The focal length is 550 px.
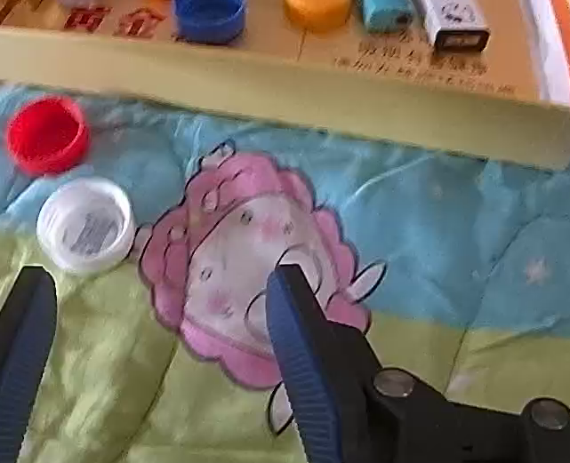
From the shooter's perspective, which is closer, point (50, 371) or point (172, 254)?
point (50, 371)

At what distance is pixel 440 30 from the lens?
8.16 inches

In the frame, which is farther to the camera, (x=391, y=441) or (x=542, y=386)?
(x=542, y=386)

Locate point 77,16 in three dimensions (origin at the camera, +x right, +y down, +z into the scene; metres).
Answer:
(-0.094, -0.099, 0.225)

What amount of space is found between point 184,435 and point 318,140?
0.358ft

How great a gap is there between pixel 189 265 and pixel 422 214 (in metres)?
0.08

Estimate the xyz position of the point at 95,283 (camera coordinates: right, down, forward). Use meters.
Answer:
(-0.059, 0.017, 0.166)

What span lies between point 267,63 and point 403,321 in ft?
0.30

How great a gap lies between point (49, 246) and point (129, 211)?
0.03m

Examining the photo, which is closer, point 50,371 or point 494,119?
point 50,371

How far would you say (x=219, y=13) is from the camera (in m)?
0.22

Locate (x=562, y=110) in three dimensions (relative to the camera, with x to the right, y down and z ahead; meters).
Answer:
(0.095, -0.035, 0.163)

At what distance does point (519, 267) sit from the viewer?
17.3 cm

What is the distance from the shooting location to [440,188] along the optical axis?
185 mm

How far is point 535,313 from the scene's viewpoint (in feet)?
0.54

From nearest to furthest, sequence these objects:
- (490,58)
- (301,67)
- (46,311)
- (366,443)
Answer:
(366,443)
(46,311)
(301,67)
(490,58)

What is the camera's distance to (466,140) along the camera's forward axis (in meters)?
0.19

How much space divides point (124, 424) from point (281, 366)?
0.06m

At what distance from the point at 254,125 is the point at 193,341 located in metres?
0.08

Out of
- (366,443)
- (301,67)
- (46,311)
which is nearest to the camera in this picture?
(366,443)

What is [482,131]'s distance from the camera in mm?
180

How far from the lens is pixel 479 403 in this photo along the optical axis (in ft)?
0.50

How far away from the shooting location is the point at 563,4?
7.71 inches
